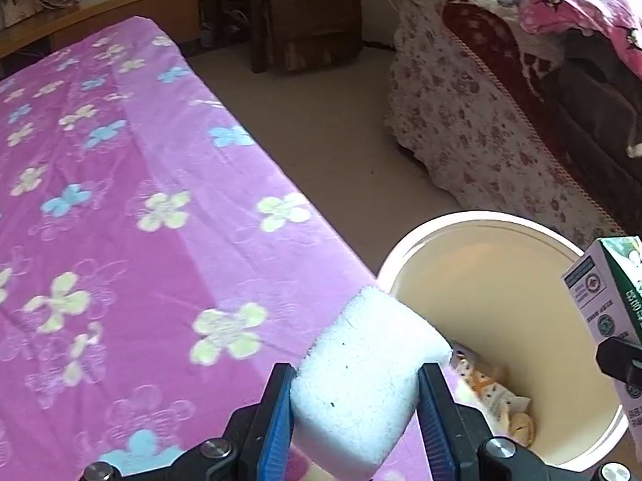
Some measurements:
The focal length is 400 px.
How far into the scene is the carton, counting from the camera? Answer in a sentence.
The camera is separated from the carton by 0.157 m.

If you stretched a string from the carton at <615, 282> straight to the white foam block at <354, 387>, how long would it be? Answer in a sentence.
From the carton at <615, 282> to the white foam block at <354, 387> it is 0.137 m.

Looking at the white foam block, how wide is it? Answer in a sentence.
Edge to edge, the white foam block spans 0.035 m.

